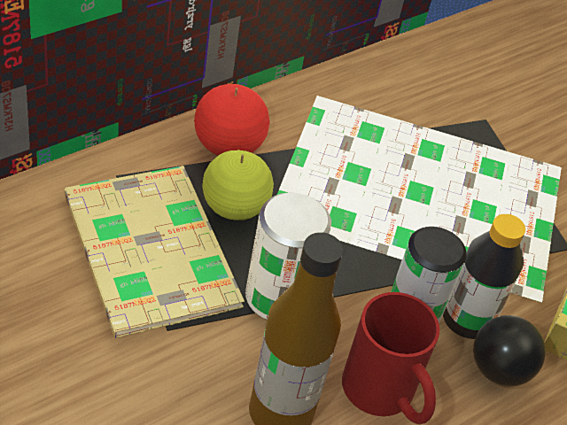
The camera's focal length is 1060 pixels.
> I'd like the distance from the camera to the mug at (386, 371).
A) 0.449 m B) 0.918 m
B) 0.918 m
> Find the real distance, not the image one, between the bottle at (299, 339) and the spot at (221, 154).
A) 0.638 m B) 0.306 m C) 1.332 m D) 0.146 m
B) 0.306 m
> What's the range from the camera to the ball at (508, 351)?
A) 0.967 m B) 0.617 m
A) 0.967 m
